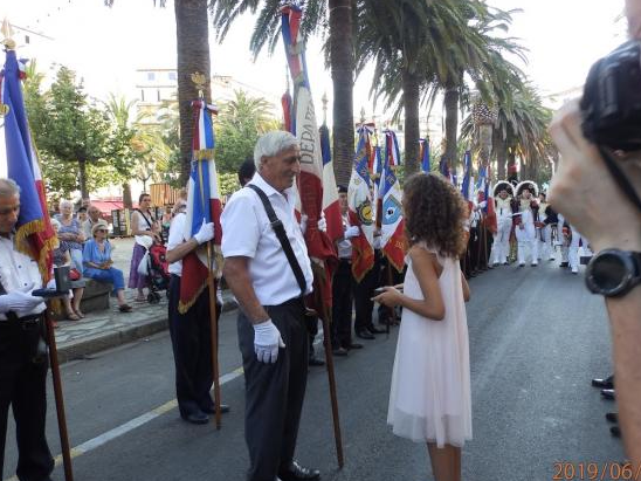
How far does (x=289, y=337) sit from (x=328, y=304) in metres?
1.40

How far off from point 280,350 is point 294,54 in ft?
8.28

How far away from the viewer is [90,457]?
3.95 m

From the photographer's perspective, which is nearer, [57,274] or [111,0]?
[57,274]

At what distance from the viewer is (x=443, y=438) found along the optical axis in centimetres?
274

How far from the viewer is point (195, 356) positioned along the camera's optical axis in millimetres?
4828

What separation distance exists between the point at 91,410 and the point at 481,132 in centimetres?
2220

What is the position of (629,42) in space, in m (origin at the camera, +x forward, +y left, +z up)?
(0.79, -0.45, 0.28)

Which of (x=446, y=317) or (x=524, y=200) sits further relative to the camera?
(x=524, y=200)

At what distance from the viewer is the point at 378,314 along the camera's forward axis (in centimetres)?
918

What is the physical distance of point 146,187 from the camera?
53885mm

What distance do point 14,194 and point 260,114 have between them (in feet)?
177

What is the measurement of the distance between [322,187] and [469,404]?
7.75 feet

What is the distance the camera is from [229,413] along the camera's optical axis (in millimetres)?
4716

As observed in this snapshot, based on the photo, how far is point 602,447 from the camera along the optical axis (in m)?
3.69

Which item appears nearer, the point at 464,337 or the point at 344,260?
the point at 464,337

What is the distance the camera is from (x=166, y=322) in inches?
331

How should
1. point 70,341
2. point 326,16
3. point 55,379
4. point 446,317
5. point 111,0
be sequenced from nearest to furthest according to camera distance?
1. point 446,317
2. point 55,379
3. point 70,341
4. point 111,0
5. point 326,16

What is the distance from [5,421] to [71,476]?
1.64 ft

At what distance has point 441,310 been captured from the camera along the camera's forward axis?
2.80 meters

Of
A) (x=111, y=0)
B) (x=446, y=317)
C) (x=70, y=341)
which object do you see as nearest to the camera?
(x=446, y=317)

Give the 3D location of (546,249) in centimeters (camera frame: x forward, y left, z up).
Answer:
(1837, -764, -32)

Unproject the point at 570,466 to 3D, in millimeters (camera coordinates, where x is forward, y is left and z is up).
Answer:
(3446, -1594, -1441)
